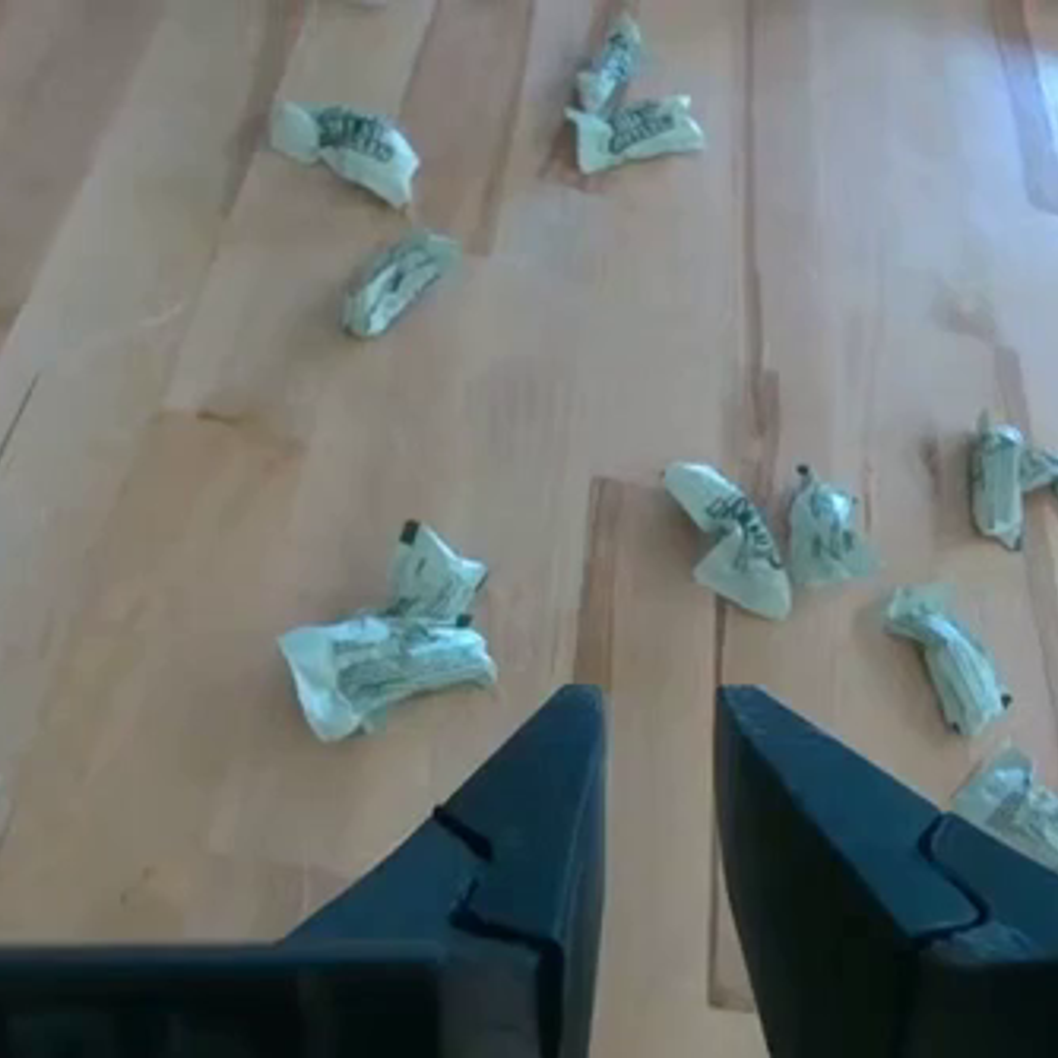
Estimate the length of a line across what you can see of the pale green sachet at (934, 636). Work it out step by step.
Physical span: about 5.1 cm
Edges: (903, 587), (988, 720)
Apparent span = sqrt((988 - 903)^2 + (720 - 587)^2) = 158 px
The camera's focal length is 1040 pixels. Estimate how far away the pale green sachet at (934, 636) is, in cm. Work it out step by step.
Depth = focal length * physical span / apparent span = 1040 * 5.1 / 158 = 33.6 cm
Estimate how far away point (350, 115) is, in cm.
36.0
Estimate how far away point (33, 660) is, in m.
0.26
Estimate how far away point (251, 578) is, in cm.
28.3
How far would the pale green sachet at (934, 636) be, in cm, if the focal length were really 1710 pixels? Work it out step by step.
Depth = focal length * physical span / apparent span = 1710 * 5.1 / 158 = 55.2 cm
